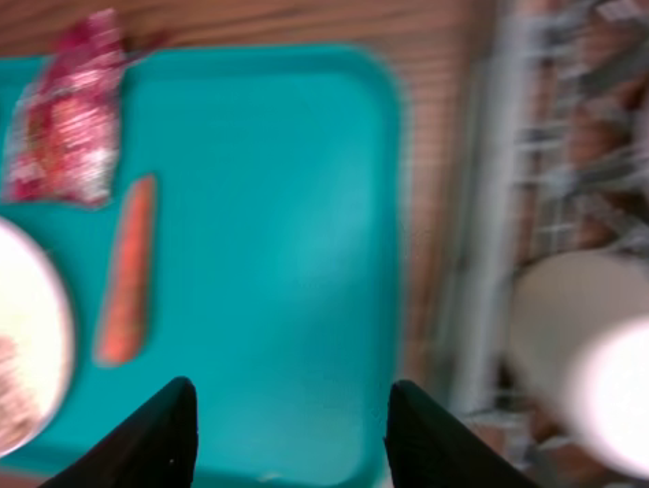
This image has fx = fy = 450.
Question: is the carrot over 4cm wide
Answer: no

Question: Longest visible extent of the carrot? Measure in cm.
Answer: 13.1

Question: What's the camera's distance to the cup? Measure in cm.
Answer: 14.3

Question: Length of the straight line joining the cup at (637, 365) and the carrot at (126, 270)? Measure in cm.
Answer: 27.3

